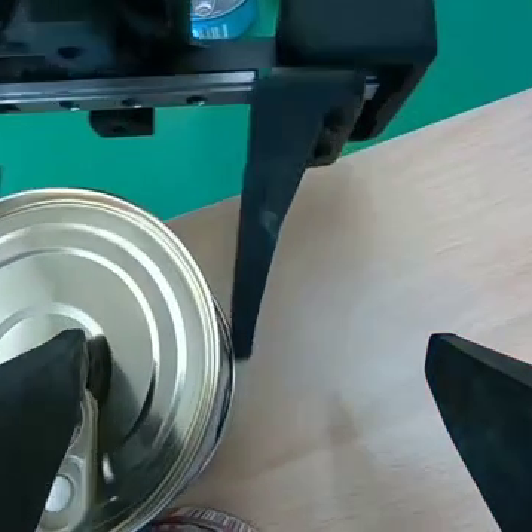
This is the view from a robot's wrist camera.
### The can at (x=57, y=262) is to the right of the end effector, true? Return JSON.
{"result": false}

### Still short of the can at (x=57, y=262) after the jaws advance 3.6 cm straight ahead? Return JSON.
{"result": false}

